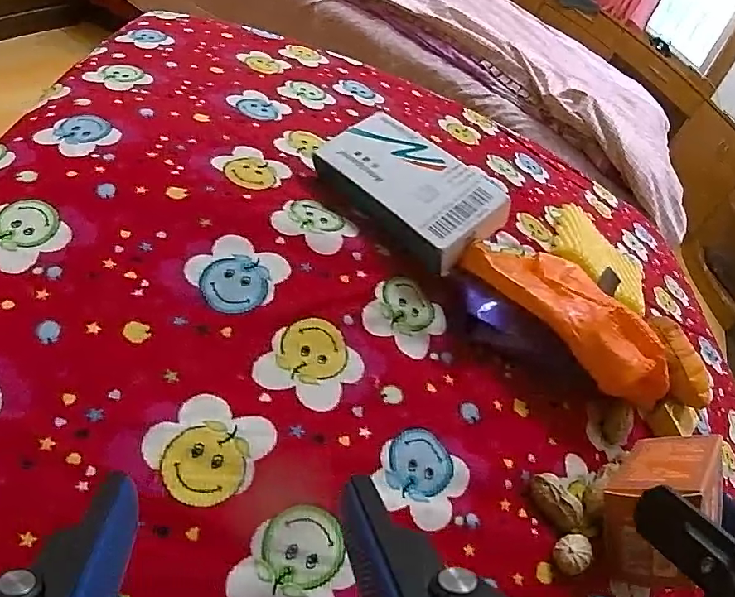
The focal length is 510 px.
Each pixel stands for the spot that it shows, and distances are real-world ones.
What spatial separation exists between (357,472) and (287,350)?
0.166 ft

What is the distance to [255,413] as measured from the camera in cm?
15.9

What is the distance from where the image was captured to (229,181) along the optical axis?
0.744 ft

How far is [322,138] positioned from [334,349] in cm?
15.6

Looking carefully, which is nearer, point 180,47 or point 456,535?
point 456,535

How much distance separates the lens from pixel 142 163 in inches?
8.34

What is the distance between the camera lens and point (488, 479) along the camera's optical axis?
0.597ft

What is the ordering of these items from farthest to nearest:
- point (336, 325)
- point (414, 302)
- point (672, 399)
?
point (672, 399), point (414, 302), point (336, 325)

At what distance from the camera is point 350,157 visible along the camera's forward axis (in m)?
0.247

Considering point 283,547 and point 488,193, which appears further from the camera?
point 488,193

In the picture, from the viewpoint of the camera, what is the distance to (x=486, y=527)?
0.167m

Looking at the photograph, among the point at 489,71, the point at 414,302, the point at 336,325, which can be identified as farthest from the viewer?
the point at 489,71

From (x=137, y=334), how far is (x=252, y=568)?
0.086 meters

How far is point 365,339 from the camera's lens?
0.660ft

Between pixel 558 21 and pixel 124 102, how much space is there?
331.2 cm

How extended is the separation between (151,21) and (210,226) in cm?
25.2

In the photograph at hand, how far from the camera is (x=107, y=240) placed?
0.176 meters

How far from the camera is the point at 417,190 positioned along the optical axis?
234 millimetres

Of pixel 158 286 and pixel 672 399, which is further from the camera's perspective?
pixel 672 399

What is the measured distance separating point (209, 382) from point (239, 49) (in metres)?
0.290

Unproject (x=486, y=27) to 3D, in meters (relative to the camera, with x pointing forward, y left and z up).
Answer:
(0.992, -0.292, 0.591)

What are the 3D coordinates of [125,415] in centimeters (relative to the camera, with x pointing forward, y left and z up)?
(13.8, 7.2, -3.5)

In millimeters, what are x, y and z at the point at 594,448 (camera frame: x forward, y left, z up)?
(222, -113, -67)
